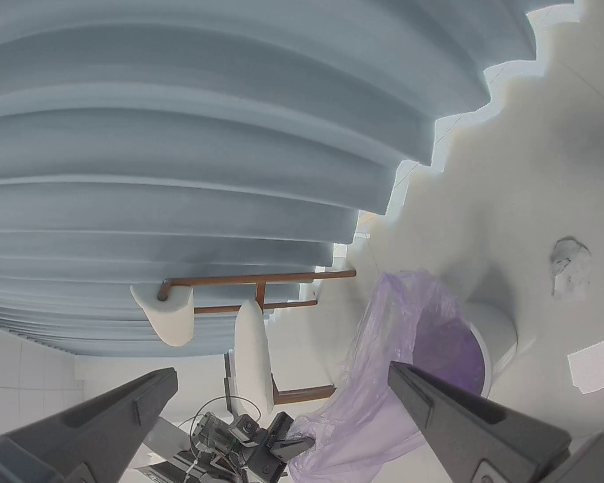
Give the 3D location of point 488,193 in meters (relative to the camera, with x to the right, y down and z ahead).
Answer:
(0.440, -0.119, 0.459)

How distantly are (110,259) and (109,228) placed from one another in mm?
188

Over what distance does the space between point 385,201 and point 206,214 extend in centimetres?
54.7

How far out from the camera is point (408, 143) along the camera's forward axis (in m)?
0.525

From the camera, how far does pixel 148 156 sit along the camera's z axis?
1.345ft

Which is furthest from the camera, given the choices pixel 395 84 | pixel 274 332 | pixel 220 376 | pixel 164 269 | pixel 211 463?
pixel 220 376

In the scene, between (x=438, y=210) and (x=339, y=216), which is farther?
(x=339, y=216)

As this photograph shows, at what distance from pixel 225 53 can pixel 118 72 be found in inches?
6.85

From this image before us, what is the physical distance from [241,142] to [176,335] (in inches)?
30.26

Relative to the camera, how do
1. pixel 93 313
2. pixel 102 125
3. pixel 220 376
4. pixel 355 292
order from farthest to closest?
pixel 220 376
pixel 93 313
pixel 355 292
pixel 102 125

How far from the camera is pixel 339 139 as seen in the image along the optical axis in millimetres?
539

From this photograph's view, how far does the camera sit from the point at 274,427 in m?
0.276

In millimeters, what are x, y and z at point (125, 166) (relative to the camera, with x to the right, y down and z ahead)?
(-363, -164, 393)

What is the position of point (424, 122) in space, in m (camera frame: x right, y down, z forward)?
(0.323, -0.315, 0.537)

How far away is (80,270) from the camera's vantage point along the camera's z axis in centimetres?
66.3

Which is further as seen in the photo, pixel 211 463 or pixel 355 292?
pixel 355 292

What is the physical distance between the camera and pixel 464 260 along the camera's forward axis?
1.670ft

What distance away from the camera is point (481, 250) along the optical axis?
47.0 cm

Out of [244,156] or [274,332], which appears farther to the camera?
[274,332]

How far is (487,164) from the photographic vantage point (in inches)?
18.08

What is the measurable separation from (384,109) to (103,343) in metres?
3.100

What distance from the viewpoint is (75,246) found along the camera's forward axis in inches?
21.85

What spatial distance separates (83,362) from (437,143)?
5.007 m
